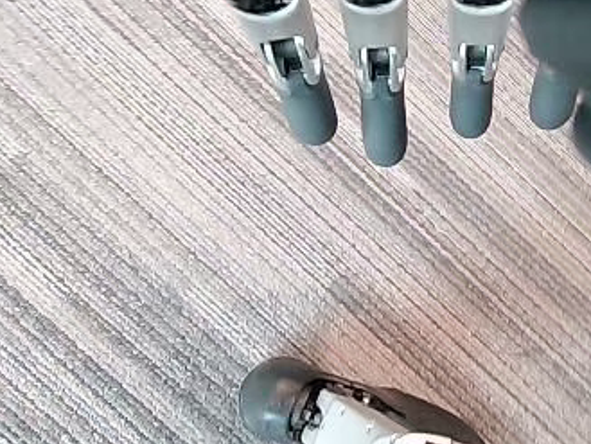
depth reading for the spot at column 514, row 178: 45.5 centimeters
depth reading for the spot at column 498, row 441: 40.3 centimeters
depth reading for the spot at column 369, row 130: 16.6 centimeters
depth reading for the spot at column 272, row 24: 13.1 centimeters
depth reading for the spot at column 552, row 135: 46.5 centimeters
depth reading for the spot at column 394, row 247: 44.6 centimeters
